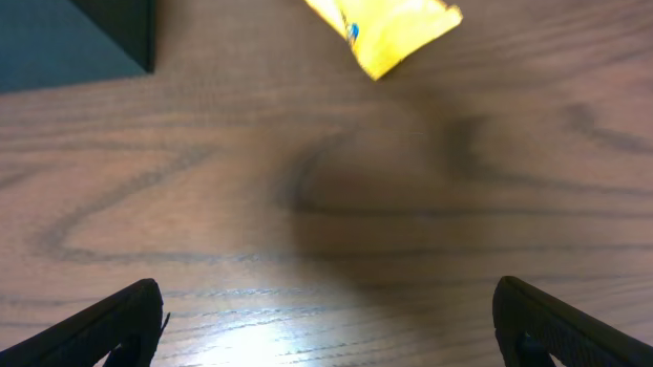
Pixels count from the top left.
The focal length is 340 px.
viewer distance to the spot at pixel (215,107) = 20.5 cm
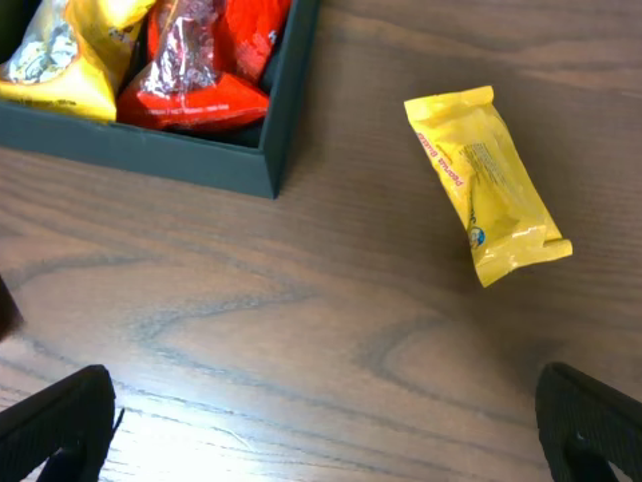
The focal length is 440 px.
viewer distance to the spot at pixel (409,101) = 28.3 cm
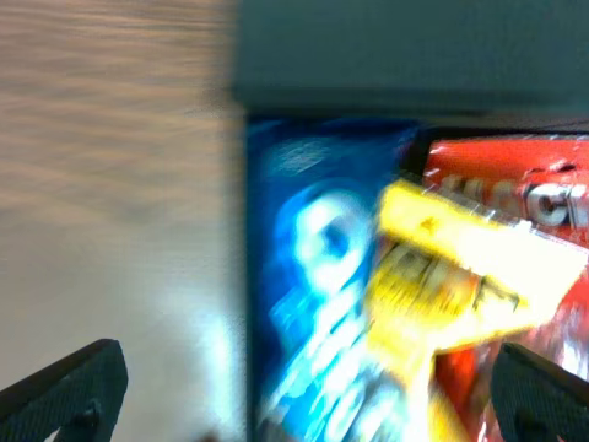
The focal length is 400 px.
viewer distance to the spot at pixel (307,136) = 14.0 cm
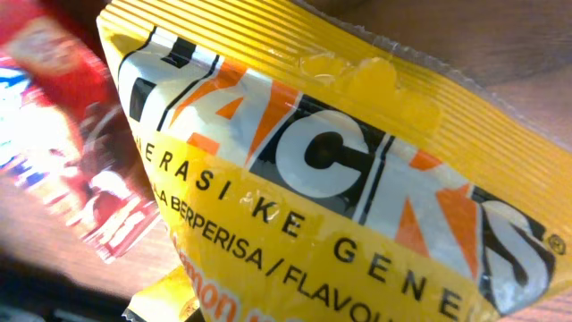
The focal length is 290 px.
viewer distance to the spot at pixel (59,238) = 21.3 cm
